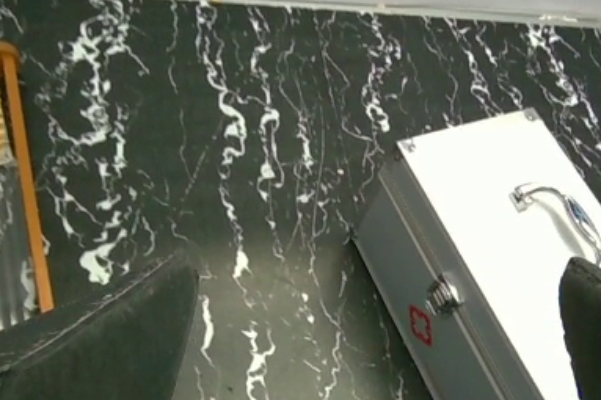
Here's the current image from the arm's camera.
[request] Estimate the left/right move needed to align the gripper with the latch @ x=441, y=297. Report lengths in centimeters. Tell me briefly.
[reply] From here, 4.7 cm right.
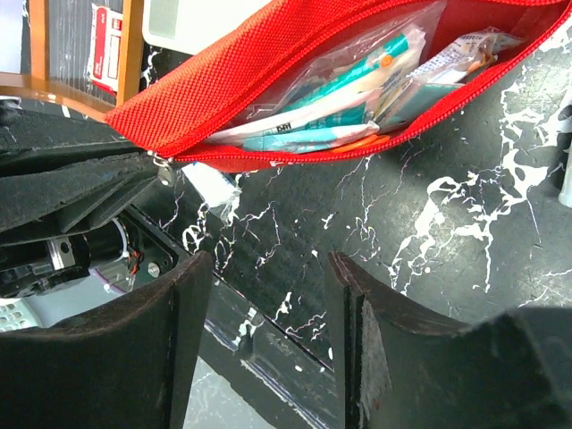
[request] Estimate the left/right move needed to align the gripper with the red pouch @ x=295, y=45. Report lengths in centimeters. Tell me briefly.
[reply] From here, 1.2 cm right.
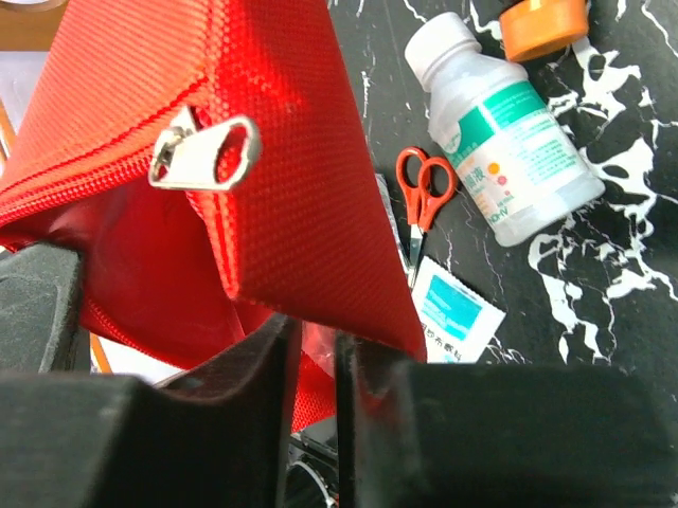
[request] Estimate the left/right move needed to align the gripper with the bottle. Report lengths in centimeters. Tell me briefly.
[reply] From here, 7.5 cm right.
